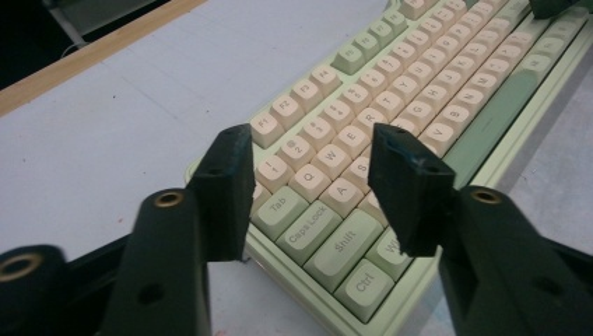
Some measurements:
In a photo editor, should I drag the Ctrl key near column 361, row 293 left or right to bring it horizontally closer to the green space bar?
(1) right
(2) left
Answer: 1
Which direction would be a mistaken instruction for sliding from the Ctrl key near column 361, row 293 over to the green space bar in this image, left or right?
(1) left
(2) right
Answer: 1
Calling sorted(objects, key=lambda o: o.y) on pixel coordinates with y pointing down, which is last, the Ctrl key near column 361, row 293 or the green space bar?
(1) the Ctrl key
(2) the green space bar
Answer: 1
